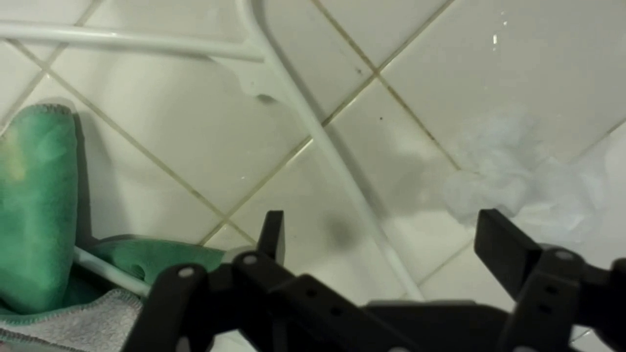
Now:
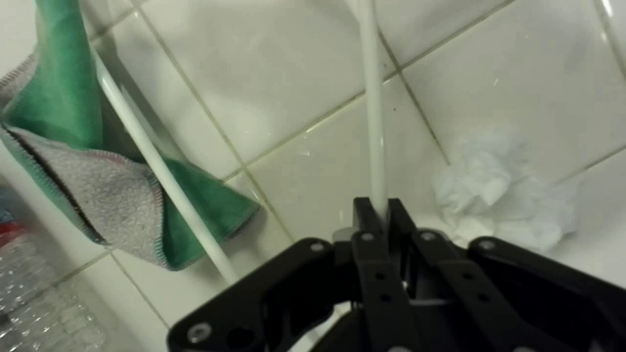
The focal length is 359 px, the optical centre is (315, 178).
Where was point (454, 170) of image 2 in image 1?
[462, 173]
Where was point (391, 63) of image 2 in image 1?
[366, 66]
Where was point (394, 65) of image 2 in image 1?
[370, 68]
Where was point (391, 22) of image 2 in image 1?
[355, 18]
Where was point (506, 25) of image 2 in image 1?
out of view
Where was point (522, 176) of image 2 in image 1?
[539, 160]
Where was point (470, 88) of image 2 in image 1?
[463, 75]
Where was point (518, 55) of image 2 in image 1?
[514, 22]
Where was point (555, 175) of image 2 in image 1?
[575, 149]
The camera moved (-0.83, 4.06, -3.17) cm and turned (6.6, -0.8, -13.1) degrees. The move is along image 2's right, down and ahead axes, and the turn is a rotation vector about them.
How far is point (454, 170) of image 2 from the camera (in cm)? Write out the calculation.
In image 1: (462, 173)
Lens distortion: small
Without the rotation = (462, 173) rotated by (-6.6, 0.8, 13.1) degrees = (462, 249)
Disparity in y = 249 - 170 = 79 px
Pixels from centre = 249 - 178 = 71 px
Depth = (focal length * move down - pixels from centre * move ahead) / disparity = (359 * 4.06 - 71 * (-3.17)) / 79 = (1457.54 - (-225.07)) / 79 = 1682.61 / 79 = 21.3 cm
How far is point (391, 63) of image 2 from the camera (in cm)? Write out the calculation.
In image 1: (366, 66)
Lens distortion: small
Without the rotation = (366, 66) rotated by (-6.6, 0.8, 13.1) degrees = (389, 124)
Disparity in y = 124 - 63 = 61 px
Pixels from centre = 124 - 178 = -54 px
Depth = (focal length * move down - pixels from centre * move ahead) / disparity = (359 * 4.06 - (-54) * (-3.17)) / 61 = (1457.54 - 171.18) / 61 = 1286.36 / 61 = 21.1 cm
